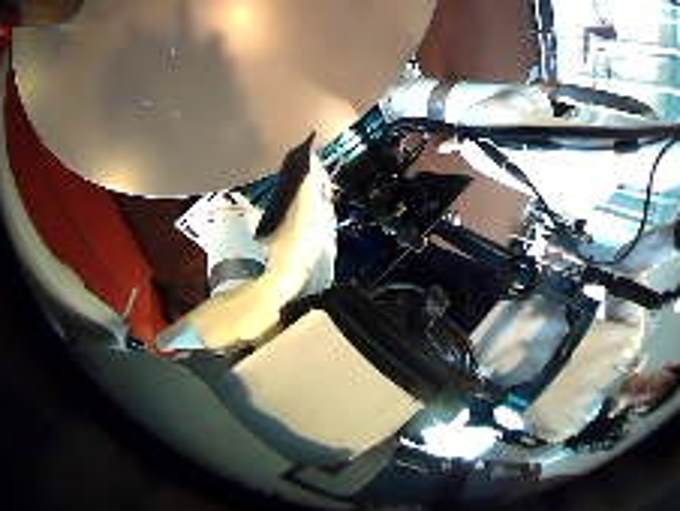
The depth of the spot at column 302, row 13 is 7.1 inches.
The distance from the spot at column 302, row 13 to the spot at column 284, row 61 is 2.9 inches.
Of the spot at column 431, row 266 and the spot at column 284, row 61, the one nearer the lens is the spot at column 284, row 61.
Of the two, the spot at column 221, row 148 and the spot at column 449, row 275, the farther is the spot at column 449, row 275.
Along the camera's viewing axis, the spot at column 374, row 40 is 9.3 inches out.
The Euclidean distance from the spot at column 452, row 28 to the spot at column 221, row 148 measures 65.6 inches.
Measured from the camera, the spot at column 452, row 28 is 33.1 inches away.
